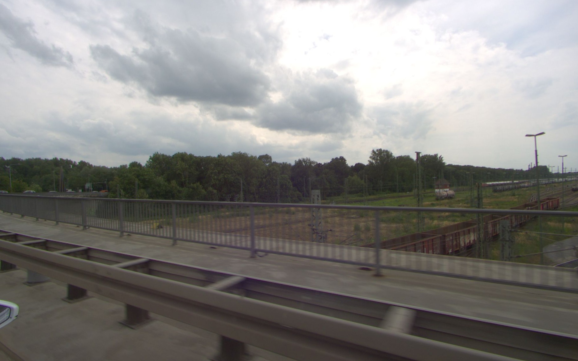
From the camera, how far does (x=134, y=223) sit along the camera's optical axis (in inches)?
315

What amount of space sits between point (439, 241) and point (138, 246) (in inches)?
1383

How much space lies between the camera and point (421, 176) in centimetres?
5353

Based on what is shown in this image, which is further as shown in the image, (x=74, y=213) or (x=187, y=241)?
(x=74, y=213)

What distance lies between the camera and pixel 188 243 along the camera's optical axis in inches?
273

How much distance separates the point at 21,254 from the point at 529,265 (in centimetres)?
4366

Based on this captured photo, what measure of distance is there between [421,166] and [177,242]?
175 feet

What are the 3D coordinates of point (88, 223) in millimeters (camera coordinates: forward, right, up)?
(9544, -6342, -1316)

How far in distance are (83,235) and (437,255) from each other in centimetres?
3502

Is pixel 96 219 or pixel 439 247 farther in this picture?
pixel 439 247

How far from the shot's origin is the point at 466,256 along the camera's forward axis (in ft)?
124

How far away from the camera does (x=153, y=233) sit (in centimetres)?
852

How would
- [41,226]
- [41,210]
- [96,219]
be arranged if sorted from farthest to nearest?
[41,210]
[41,226]
[96,219]

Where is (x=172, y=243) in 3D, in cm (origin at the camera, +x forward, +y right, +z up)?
(690, -266, -139)

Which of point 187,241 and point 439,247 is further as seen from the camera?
point 439,247

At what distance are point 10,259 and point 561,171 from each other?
2094 inches

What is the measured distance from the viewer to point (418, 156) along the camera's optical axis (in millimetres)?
53714

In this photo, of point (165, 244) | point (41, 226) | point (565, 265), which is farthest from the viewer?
point (565, 265)

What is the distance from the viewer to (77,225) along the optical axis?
10366mm

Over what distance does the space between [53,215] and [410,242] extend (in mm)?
34623

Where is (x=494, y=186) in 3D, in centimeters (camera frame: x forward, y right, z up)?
(4557, 3078, -91)

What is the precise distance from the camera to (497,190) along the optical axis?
1780 inches

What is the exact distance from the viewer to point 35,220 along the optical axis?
12007mm
